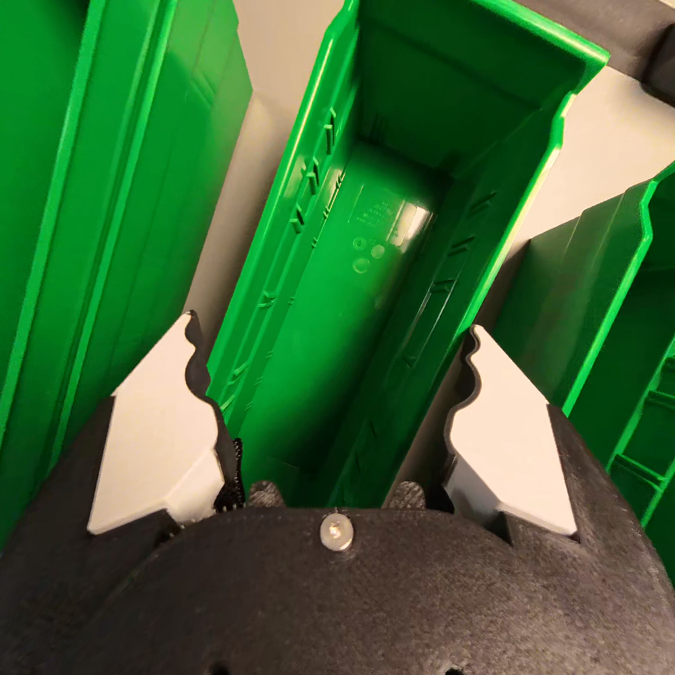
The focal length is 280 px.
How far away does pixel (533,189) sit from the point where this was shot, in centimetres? Roughly 11.6 centimetres.
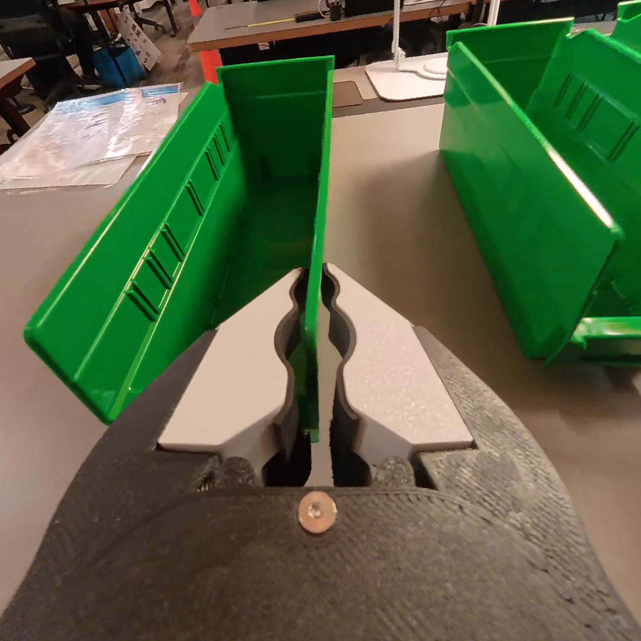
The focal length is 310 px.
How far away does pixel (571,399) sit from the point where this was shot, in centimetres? Roughly 18.3 centimetres.
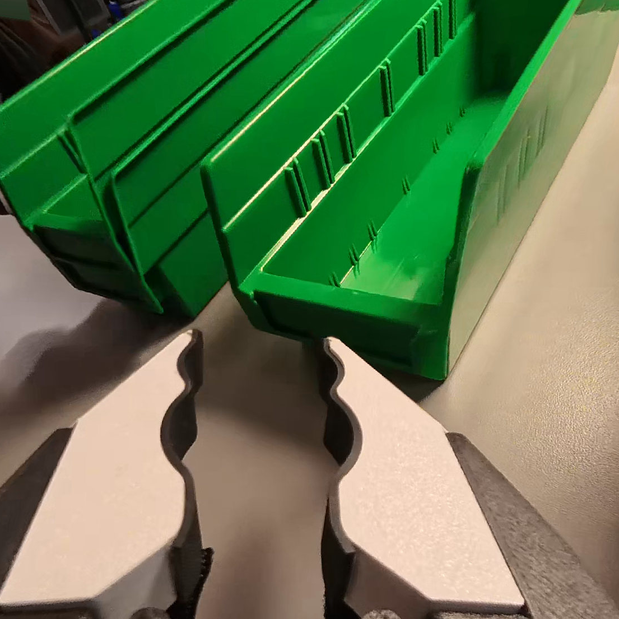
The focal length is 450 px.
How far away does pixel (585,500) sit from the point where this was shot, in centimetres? Roughly 15.3 centimetres.
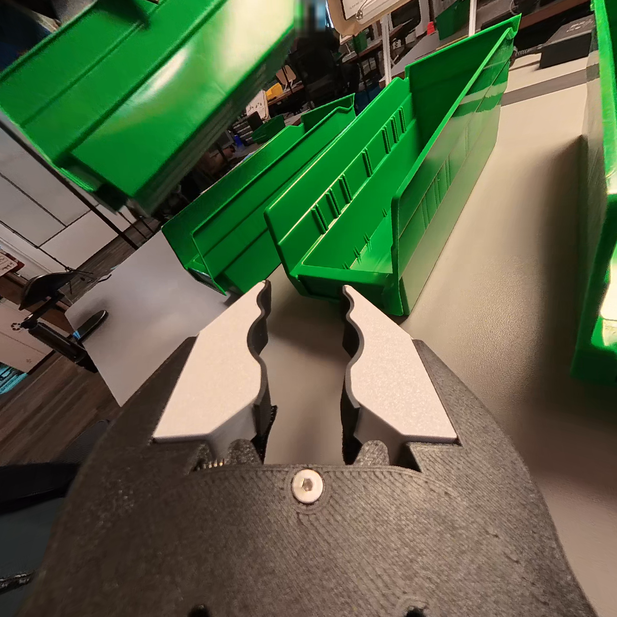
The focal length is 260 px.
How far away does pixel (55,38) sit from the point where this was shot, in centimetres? Roughly 19.2 centimetres.
